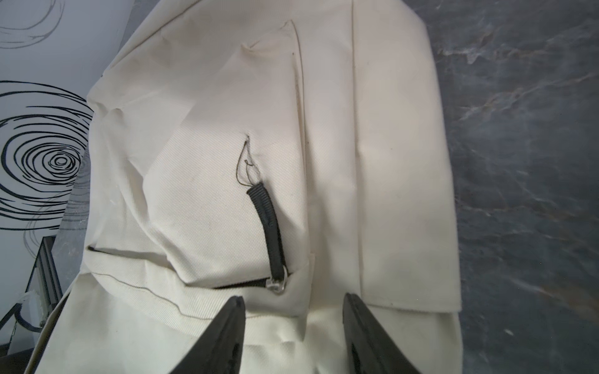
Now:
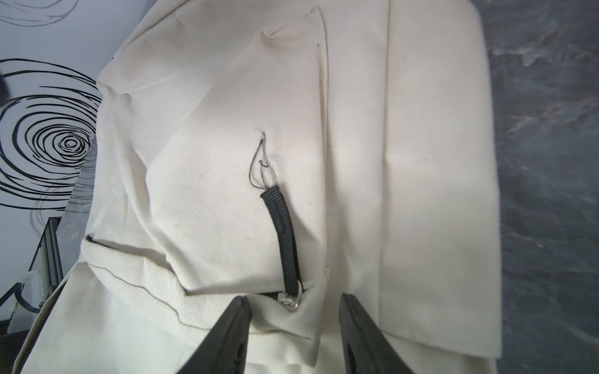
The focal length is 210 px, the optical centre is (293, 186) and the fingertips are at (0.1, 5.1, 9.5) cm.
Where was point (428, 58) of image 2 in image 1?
[387, 62]
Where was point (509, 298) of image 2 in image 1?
[467, 261]
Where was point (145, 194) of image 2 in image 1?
[143, 200]
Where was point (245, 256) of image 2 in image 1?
[236, 248]
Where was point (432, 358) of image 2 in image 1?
[409, 321]
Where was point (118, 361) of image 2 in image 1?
[124, 362]
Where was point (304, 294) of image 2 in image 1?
[290, 277]
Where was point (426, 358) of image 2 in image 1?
[405, 322]
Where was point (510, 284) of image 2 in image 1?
[467, 249]
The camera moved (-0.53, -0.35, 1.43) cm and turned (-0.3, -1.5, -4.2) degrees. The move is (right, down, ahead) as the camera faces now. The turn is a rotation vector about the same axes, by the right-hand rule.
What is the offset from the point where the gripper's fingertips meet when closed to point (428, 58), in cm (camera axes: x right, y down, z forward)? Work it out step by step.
Same point in image 1: (387, 62)
Lens distortion: small
Corrected for the turn = (387, 62) rotated by (0.3, 1.5, 4.2) degrees = (403, 66)
Shift in x = 403 - 428 = -25 px
Pixels from centre = 403 - 293 = 110 px
Depth = (focal length · move right - pixels from centre · move ahead) / shift = (210 · (-0.53) - 110 · 1.43) / (-25) = (-111.3 - 157.3) / (-25) = -268.6 / (-25) = 10.7 cm
Right of the camera ≈ 6.9 cm
Down from the camera ≈ -6.1 cm
From the fingertips = (right, down, depth) - fingertips = (6.9, -6.1, 10.7) - (0.1, 5.1, 9.5) = (6.8, -11.2, 1.2) cm
Between the fingers? no
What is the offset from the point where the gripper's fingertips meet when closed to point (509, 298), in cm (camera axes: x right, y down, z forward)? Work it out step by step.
Same point in image 1: (467, 261)
Lens distortion: small
Corrected for the turn = (467, 261) rotated by (0.3, 1.5, 4.2) degrees = (470, 274)
Shift in x = 470 - 509 = -39 px
Pixels from centre = 470 - 293 = 177 px
Depth = (focal length · move right - pixels from centre · move ahead) / shift = (210 · (-0.53) - 177 · 1.43) / (-39) = (-111.3 - 253.11) / (-39) = -364.41 / (-39) = 9.3 cm
Right of the camera ≈ 9.7 cm
Down from the camera ≈ 4.7 cm
From the fingertips = (right, down, depth) - fingertips = (9.7, 4.7, 9.3) - (0.1, 5.1, 9.5) = (9.6, -0.4, -0.2) cm
Between the fingers? no
